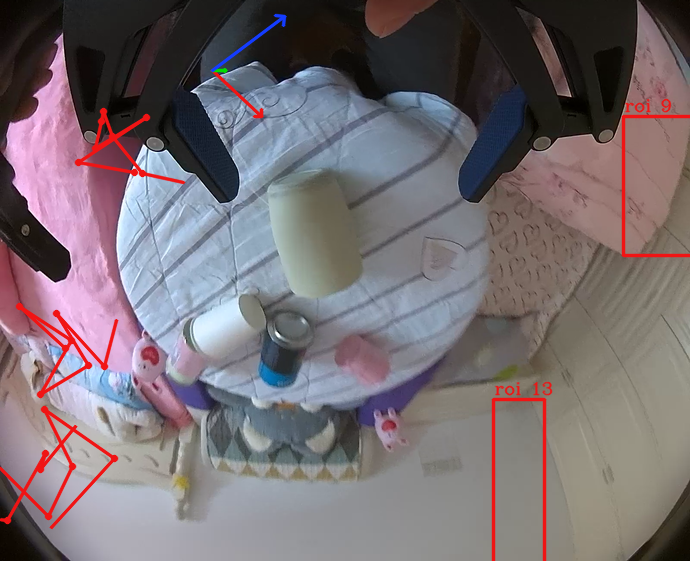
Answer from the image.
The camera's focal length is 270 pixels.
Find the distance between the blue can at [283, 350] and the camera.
323 mm.
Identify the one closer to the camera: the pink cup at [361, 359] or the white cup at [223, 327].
The white cup.
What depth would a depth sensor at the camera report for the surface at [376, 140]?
233 mm.
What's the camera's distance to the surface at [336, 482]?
990 mm.
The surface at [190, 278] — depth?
307 mm.
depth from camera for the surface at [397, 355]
445 mm.
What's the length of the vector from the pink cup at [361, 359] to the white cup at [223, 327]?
194 mm.
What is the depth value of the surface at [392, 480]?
1050 mm.
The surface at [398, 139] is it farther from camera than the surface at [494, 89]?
No.
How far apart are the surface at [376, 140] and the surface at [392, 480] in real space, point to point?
1441 mm.
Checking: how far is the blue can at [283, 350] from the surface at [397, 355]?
211 mm.
